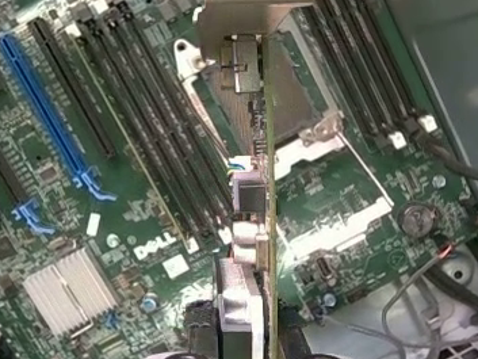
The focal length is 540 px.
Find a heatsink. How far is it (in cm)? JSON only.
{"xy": [69, 293], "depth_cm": 32.0}
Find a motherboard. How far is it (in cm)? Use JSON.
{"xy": [48, 125], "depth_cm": 31.0}
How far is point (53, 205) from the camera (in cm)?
32.2
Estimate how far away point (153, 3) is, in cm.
30.9
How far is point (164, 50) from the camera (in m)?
0.313
